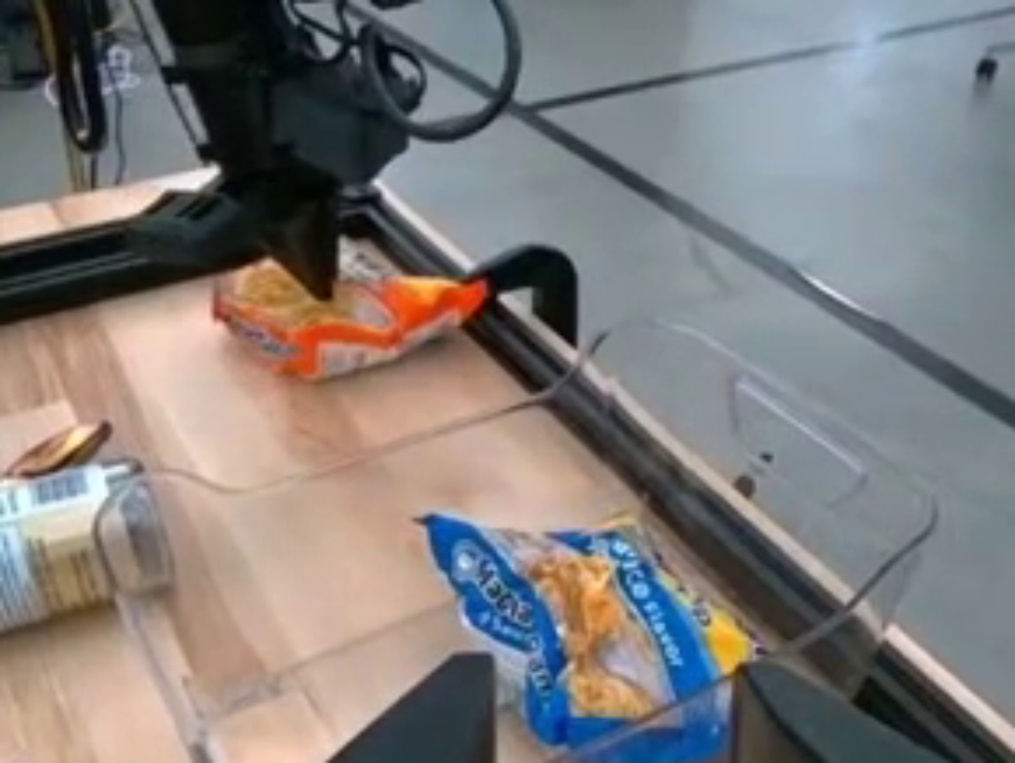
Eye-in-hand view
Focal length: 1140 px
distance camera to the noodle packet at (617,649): 40.3 cm.
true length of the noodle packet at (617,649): 12.5 cm.
